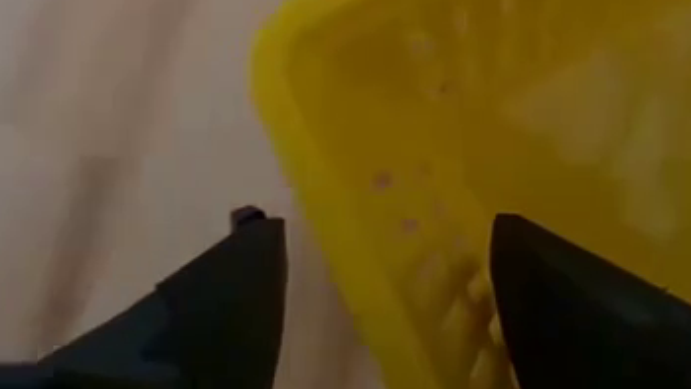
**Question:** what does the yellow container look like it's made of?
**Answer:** Plastic, by the look of it

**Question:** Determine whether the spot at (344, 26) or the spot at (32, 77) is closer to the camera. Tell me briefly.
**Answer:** Pretty sure it's the spot at (344, 26).

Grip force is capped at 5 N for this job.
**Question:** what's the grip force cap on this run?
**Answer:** The grip force is capped at 5 N.

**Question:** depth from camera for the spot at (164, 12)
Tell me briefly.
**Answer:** Roughly 16.1cm.

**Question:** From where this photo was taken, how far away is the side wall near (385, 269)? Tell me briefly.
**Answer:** I'd say 8.7cm.

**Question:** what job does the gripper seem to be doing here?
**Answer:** Probably grasping the yellow container's edge

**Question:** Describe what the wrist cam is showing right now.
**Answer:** A blurry close-up of two dark gripper fingers over the edge of a yellow container with small holes, sitting on a light wood-look surface.

